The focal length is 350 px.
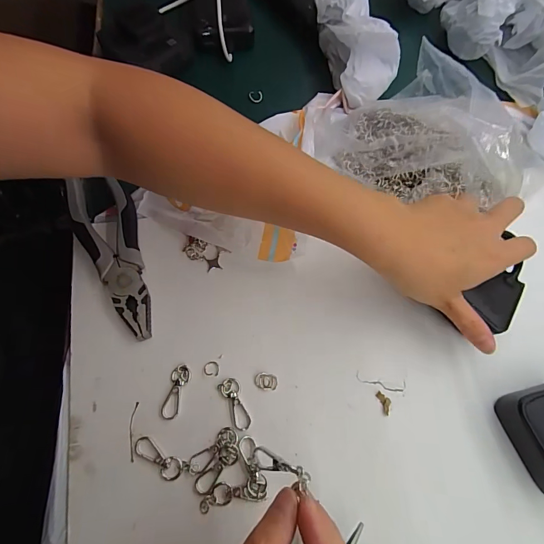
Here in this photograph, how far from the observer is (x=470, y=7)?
1.286 ft

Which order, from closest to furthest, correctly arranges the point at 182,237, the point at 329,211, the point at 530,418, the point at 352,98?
the point at 329,211, the point at 530,418, the point at 182,237, the point at 352,98

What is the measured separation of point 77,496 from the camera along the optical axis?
0.25m

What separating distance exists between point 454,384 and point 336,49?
38.4 centimetres

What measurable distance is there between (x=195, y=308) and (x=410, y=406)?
19.9 cm

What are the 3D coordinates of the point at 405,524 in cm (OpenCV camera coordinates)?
(9.8, 18.7, 26.2)

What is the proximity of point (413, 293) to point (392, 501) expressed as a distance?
0.515 ft

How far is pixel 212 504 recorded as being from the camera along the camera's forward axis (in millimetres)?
257

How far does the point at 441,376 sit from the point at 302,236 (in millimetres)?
168

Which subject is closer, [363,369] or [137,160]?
[137,160]

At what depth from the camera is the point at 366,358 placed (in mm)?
299

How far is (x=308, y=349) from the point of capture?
0.30 m

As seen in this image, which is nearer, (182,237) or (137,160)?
(137,160)

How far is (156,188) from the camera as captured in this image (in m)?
0.26

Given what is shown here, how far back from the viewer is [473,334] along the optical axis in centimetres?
27.5

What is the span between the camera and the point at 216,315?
31.1cm

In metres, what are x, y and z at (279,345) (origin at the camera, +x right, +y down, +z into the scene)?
(0.007, 0.063, 0.302)

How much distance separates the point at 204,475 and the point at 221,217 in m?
0.21

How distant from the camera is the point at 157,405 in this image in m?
0.28

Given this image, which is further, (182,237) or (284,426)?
(182,237)

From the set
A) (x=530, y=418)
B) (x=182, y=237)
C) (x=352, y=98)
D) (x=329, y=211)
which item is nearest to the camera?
(x=329, y=211)

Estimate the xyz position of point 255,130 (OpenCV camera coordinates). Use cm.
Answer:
(-1.1, -9.6, 23.5)

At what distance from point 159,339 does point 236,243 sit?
107 millimetres
